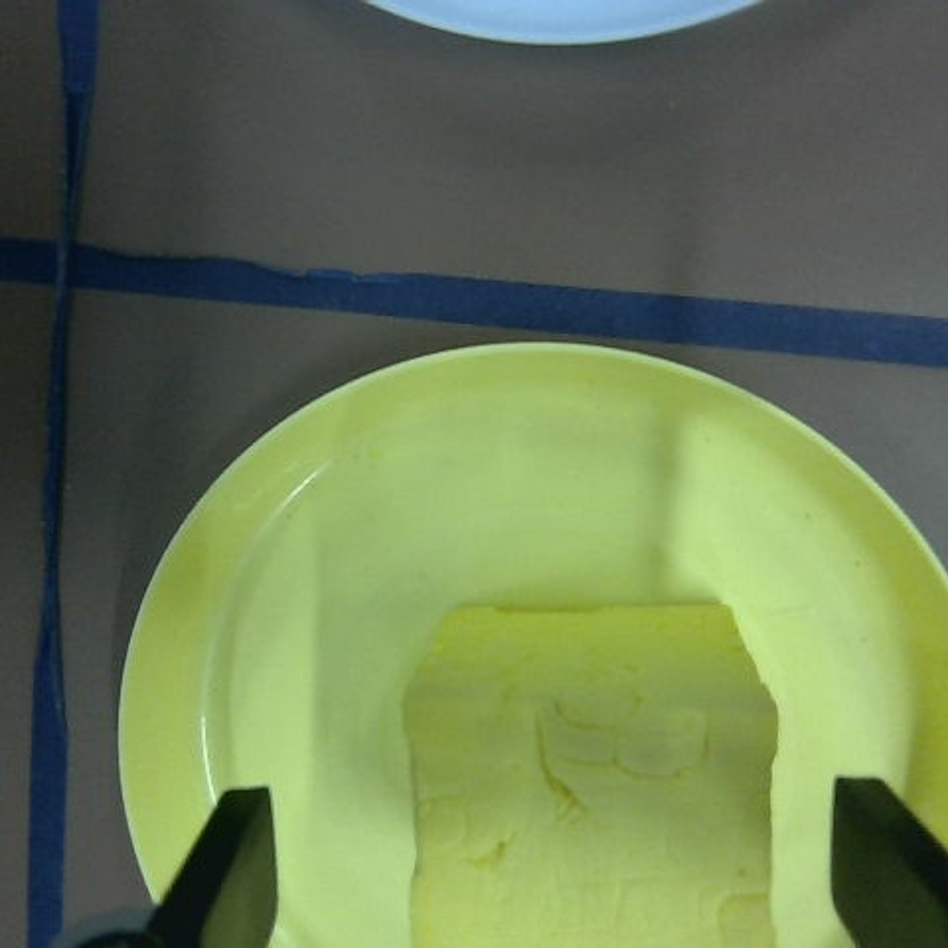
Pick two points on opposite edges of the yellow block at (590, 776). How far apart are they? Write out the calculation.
Actual size ≈ 6.5 cm
Edge pixels: (413, 776), (771, 776)
Size in pixels = 771 - 413 = 358 px
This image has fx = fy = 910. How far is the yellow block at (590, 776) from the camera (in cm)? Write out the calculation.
Depth = focal length × actual size / size in pixels = 910 × 6.5 / 358 = 16.5 cm
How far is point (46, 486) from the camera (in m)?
0.230
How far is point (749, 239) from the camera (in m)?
0.200
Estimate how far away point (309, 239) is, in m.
0.212
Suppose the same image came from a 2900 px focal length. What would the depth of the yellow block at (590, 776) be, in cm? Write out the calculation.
Depth = focal length × actual size / size in pixels = 2900 × 6.5 / 358 = 52.7 cm
